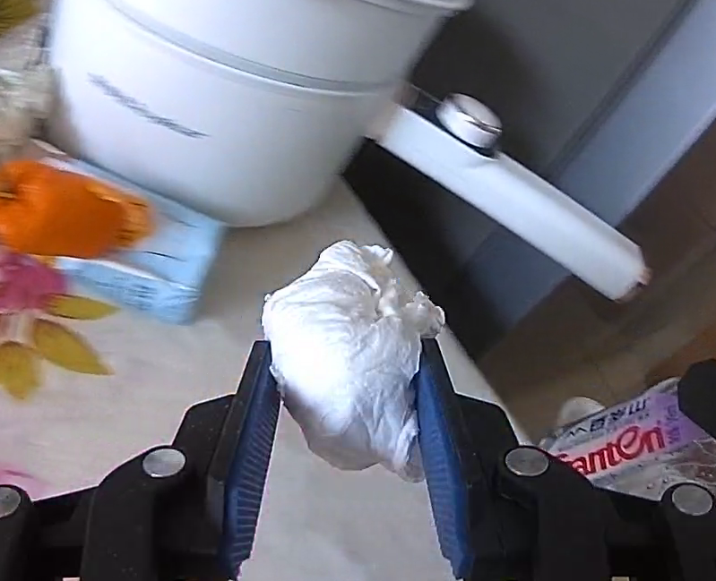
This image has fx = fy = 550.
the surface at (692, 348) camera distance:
0.939 meters
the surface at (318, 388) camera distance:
0.111 meters
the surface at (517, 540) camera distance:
0.072 meters
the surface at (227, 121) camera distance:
0.252 meters
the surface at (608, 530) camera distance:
0.071 meters
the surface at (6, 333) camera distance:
0.221 meters
